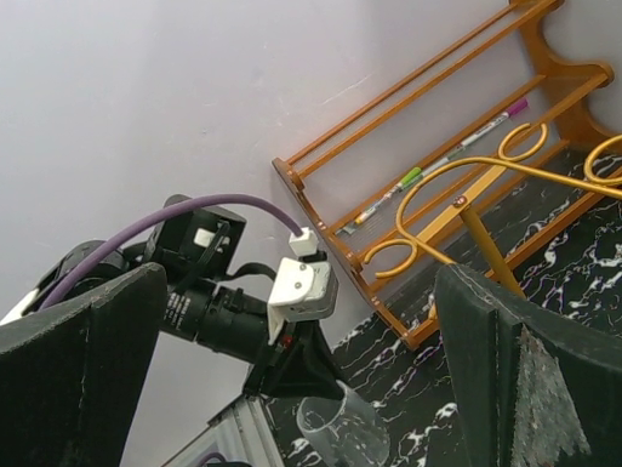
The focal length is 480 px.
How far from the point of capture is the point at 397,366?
687 mm

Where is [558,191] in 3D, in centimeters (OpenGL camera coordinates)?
(41.1, 7.0, -77.4)

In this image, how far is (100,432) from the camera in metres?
0.106

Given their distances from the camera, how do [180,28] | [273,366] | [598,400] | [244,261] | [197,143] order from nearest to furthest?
1. [598,400]
2. [273,366]
3. [180,28]
4. [197,143]
5. [244,261]

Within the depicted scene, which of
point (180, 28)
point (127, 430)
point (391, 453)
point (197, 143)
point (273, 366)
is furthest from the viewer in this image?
point (197, 143)

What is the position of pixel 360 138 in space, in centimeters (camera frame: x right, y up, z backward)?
(7.8, 14.9, -74.4)

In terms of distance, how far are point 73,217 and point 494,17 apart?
0.714 meters

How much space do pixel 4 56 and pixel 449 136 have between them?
0.656 meters

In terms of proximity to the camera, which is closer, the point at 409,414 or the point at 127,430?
the point at 127,430

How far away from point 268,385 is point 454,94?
0.578 m

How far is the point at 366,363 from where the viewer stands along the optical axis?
729mm

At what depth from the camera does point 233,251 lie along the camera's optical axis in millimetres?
421

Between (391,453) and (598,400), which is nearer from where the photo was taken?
(598,400)

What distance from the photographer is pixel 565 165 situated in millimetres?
813

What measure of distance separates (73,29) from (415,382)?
644 mm

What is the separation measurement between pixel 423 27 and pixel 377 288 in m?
0.429

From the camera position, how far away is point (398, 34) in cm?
73.1

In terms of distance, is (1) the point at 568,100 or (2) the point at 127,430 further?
(1) the point at 568,100

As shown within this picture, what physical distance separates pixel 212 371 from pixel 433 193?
0.470 meters

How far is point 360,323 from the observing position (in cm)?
81.4

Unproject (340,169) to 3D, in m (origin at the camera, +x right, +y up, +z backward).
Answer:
(0.047, 0.103, -0.762)

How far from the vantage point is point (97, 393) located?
10.5 cm

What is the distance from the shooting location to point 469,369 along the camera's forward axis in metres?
0.119
